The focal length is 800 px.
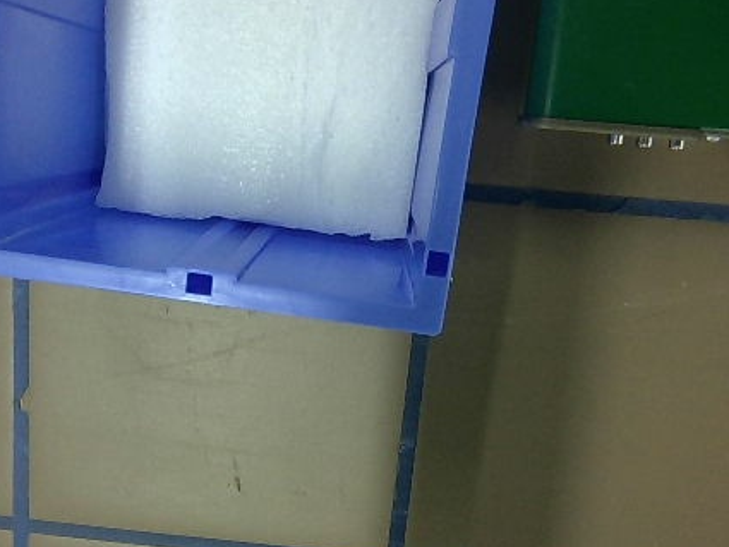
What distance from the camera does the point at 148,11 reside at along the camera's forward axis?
1.365 feet

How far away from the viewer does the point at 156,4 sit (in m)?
0.416

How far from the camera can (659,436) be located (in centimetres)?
49.6

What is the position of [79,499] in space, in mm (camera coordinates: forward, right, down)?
(515, -186, 148)

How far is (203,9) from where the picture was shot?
416 mm

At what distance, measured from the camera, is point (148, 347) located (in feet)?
1.606

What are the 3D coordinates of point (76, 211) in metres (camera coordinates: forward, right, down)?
(0.413, -0.150, -0.032)

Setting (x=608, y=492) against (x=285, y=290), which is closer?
(x=285, y=290)

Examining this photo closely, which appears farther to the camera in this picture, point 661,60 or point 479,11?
point 661,60

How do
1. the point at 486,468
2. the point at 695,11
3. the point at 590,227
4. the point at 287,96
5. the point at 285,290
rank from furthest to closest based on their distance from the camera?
the point at 486,468 → the point at 590,227 → the point at 287,96 → the point at 695,11 → the point at 285,290

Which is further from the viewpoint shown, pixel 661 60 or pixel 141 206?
pixel 141 206

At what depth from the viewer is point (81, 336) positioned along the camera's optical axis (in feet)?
1.605

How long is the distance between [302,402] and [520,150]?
199 millimetres

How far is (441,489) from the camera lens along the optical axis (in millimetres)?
507

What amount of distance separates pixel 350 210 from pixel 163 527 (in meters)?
0.250

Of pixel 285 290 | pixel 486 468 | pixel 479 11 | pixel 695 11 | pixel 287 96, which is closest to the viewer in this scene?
pixel 479 11

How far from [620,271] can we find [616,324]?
32 mm

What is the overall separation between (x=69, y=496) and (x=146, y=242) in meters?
0.224

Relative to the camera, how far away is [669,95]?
38.0 centimetres

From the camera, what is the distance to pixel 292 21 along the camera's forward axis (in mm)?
416

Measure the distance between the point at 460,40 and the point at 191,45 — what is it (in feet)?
0.554

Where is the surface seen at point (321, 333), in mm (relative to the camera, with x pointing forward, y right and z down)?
(485, -26, 36)

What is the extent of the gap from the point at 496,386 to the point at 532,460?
54 mm
